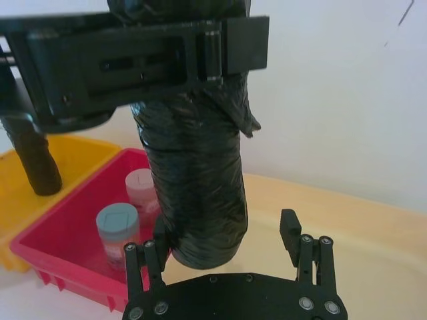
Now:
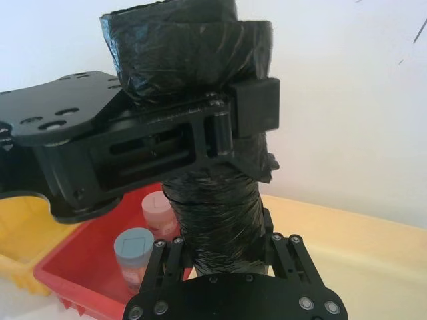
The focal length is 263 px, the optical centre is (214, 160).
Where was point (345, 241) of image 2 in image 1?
[325, 220]
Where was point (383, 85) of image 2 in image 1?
[368, 66]
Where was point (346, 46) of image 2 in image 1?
[335, 25]
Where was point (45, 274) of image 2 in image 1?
[22, 248]
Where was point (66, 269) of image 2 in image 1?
[45, 244]
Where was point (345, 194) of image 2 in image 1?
[327, 175]
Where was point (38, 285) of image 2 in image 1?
[15, 260]
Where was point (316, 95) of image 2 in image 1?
[303, 74]
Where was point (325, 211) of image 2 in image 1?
[307, 190]
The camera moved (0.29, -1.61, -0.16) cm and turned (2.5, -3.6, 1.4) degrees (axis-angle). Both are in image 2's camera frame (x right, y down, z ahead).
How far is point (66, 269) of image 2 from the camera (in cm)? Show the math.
Same point in image 1: (45, 244)
Lens distortion: small
Without the rotation = (45, 244) rotated by (-2.5, 3.6, -1.4) degrees = (67, 257)
Shift in y = 257 - 269 = -12 px
Pixels from centre = 257 - 160 = 97 px
Depth = (focal length * move down - pixels from centre * move ahead) / shift = (263 * (-1.61) - 97 * (-0.16)) / (-12) = (-423.43 - (-15.52)) / (-12) = -407.91 / (-12) = 34.0 cm
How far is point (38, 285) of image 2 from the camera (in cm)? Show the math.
Same point in image 1: (15, 260)
Lens distortion: small
Without the rotation = (15, 260) rotated by (-2.5, 3.6, -1.4) degrees = (39, 273)
Shift in y = 273 - 285 = -12 px
Pixels from centre = 273 - 160 = 113 px
Depth = (focal length * move down - pixels from centre * move ahead) / shift = (263 * (-1.61) - 113 * (-0.16)) / (-12) = (-423.43 - (-18.08)) / (-12) = -405.35 / (-12) = 33.8 cm
